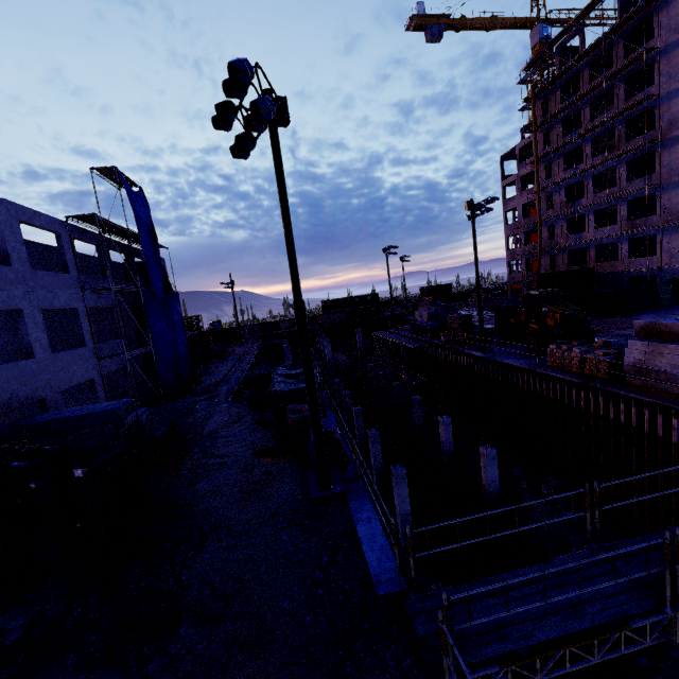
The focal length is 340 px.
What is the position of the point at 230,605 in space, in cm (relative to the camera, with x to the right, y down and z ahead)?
(-217, 530, 677)

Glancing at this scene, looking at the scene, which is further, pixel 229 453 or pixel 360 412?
pixel 360 412

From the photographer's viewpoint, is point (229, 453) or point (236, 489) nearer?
point (236, 489)

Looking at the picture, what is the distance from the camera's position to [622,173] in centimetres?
3634

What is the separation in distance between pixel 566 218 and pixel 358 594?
5177cm

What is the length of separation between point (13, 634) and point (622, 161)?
2090 inches

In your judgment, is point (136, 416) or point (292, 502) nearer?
point (292, 502)

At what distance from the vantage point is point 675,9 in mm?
29828

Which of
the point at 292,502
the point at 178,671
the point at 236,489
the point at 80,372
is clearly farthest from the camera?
the point at 80,372

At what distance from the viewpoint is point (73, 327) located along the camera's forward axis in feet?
80.5

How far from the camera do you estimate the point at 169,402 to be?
23703mm

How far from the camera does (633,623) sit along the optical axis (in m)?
5.49

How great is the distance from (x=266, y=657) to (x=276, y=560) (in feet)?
7.10

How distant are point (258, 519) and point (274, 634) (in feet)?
11.6

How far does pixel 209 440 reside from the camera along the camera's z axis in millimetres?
15570

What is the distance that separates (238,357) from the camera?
137 ft

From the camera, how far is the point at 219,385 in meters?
27.5

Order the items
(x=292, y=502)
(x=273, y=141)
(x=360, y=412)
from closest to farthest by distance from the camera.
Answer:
(x=273, y=141) → (x=292, y=502) → (x=360, y=412)

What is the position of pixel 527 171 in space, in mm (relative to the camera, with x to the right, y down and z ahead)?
(27353, -24425, 49312)

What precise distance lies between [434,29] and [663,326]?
212 feet

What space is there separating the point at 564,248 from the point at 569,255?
101cm

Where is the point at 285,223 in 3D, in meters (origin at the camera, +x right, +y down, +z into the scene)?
(-1.50, -3.26, 9.52)

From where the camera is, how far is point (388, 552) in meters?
7.58
